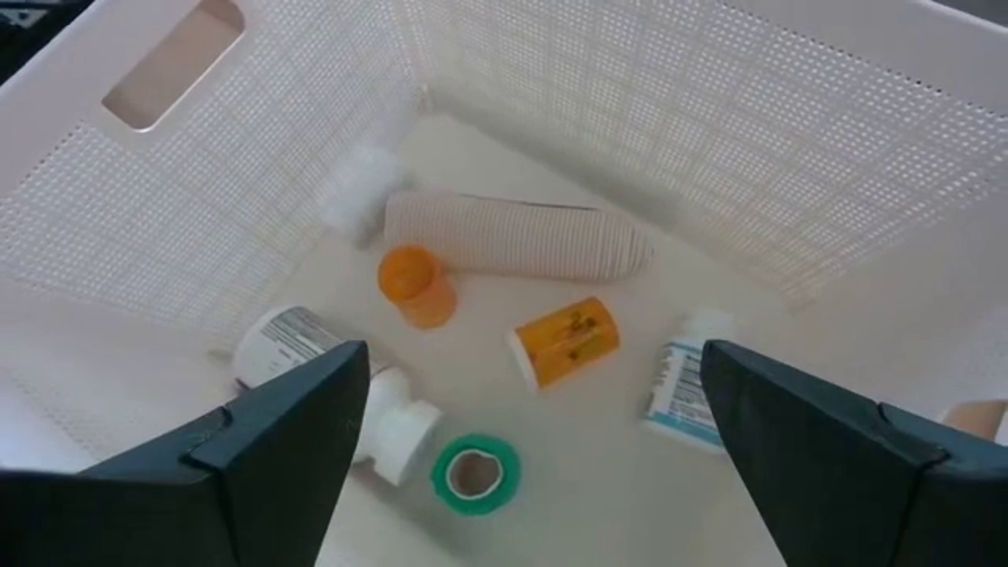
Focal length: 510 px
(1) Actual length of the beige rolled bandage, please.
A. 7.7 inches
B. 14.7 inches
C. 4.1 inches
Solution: A
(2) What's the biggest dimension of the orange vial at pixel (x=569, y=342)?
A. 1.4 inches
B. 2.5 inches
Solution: B
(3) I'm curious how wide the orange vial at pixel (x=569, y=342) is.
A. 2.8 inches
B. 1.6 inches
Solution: B
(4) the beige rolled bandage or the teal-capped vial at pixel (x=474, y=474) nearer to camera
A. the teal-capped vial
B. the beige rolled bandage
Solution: A
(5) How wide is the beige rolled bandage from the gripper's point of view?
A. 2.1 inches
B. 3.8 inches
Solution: A
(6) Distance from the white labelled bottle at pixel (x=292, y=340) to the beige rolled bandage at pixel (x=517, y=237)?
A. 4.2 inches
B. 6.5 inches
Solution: B
